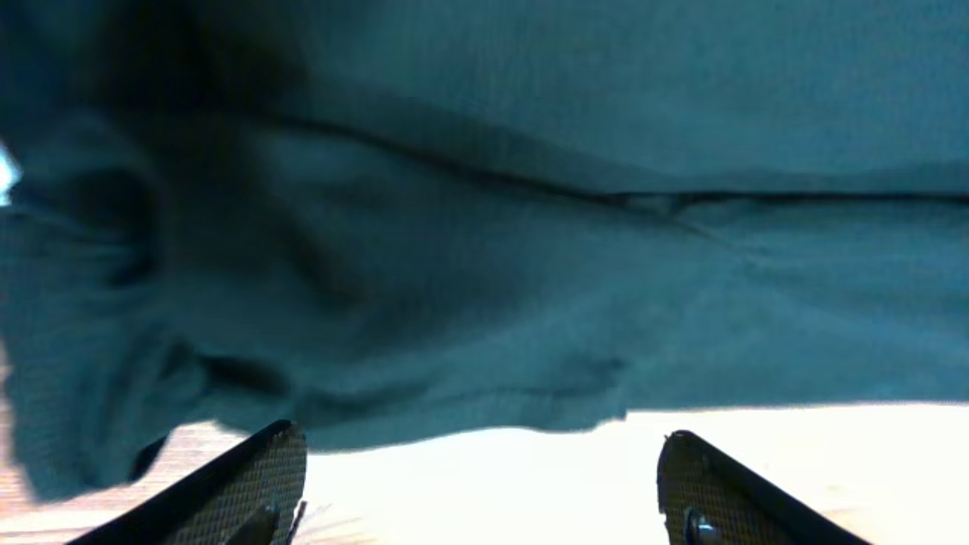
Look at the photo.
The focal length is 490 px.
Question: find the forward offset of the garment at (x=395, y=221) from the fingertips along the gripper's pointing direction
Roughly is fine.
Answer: Around 0.07 m to go.

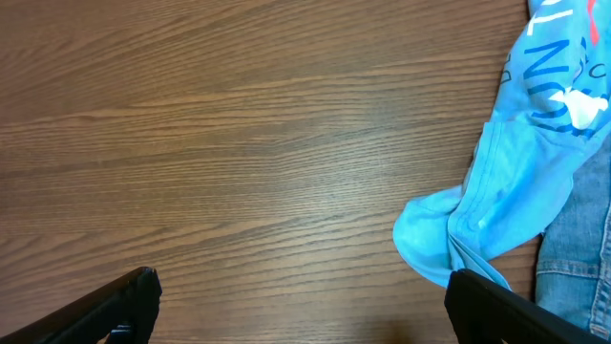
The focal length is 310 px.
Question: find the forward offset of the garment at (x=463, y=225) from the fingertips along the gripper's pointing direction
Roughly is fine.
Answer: Around 0.17 m to go.

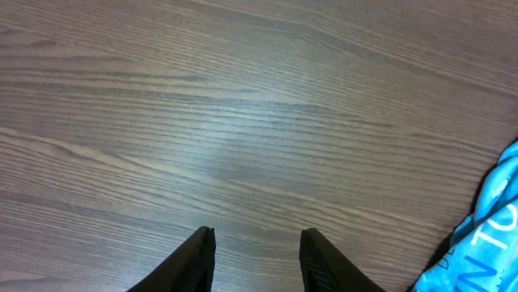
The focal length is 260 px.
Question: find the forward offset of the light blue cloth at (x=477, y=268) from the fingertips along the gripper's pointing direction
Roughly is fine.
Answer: Around 0.16 m to go.

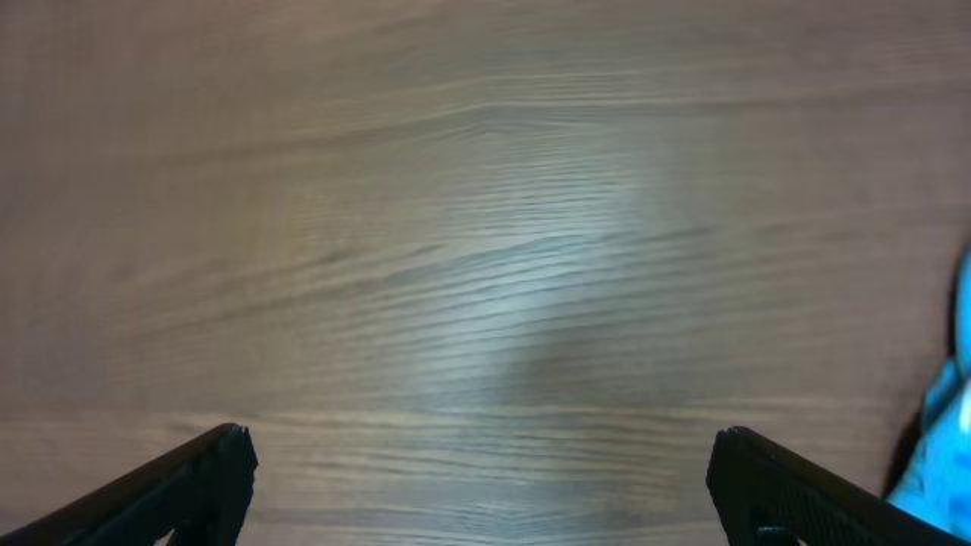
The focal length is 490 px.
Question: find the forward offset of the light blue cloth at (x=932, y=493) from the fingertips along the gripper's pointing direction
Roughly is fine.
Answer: Around 0.13 m to go.

